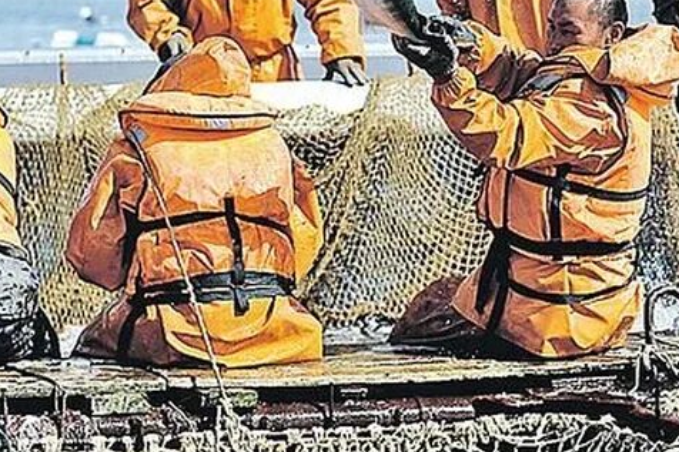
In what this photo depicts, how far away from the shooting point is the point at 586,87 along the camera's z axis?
7.18 m

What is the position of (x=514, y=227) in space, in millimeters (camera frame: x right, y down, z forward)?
(620, 5, 7406)

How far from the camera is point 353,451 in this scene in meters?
6.95

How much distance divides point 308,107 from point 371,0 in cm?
453

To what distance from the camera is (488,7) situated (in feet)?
30.1

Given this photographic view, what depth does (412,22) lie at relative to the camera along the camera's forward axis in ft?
19.8

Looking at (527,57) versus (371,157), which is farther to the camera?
(371,157)

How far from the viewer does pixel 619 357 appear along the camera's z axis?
755 centimetres

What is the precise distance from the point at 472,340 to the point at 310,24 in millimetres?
3048

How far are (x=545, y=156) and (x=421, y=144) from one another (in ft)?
10.6

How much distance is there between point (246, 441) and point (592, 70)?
1741 mm

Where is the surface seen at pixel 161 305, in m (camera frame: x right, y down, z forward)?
(-0.61, 0.28, 7.22)

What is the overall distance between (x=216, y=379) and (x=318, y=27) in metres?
3.62

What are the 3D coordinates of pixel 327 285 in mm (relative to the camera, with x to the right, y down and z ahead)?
(-60, 295, 10301)

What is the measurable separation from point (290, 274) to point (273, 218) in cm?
22

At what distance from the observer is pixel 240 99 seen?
731 centimetres

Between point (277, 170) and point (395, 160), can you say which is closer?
point (277, 170)

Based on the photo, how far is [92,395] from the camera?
6907 millimetres

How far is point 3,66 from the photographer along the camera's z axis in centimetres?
1428

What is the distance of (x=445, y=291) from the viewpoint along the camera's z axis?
818 cm

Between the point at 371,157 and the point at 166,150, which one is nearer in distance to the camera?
the point at 166,150
